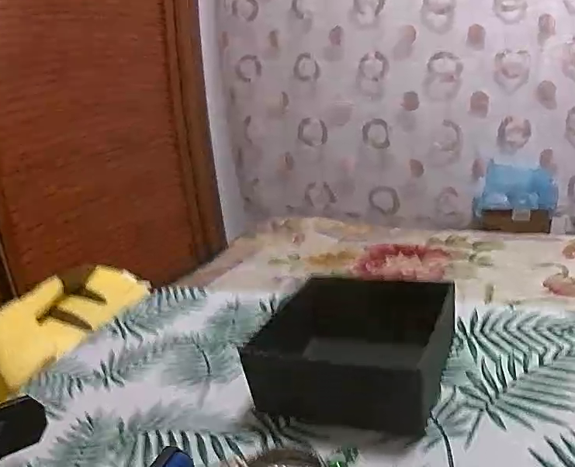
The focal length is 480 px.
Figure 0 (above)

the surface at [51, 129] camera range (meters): 1.0
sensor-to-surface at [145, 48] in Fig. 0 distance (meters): 1.3
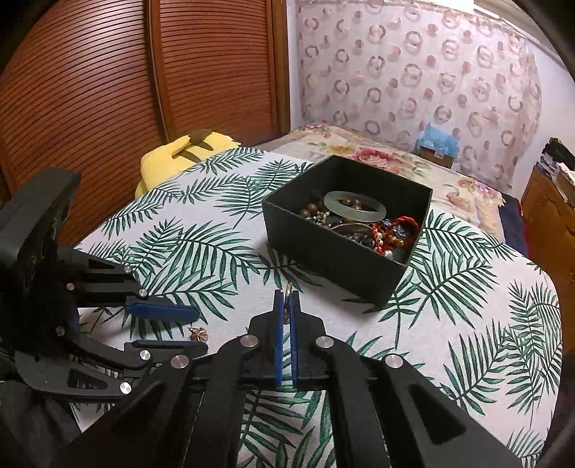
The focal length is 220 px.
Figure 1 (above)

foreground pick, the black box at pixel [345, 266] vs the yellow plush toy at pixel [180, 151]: black box
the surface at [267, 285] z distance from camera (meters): 0.2
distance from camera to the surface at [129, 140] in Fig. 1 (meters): 0.6
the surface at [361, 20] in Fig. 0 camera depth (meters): 2.1
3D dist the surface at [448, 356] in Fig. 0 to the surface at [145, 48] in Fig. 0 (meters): 1.3
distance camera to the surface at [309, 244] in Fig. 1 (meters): 0.2
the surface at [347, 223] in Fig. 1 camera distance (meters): 0.2
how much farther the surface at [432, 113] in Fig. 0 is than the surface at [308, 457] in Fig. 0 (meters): 1.8
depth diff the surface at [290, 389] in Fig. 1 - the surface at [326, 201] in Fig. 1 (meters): -0.1
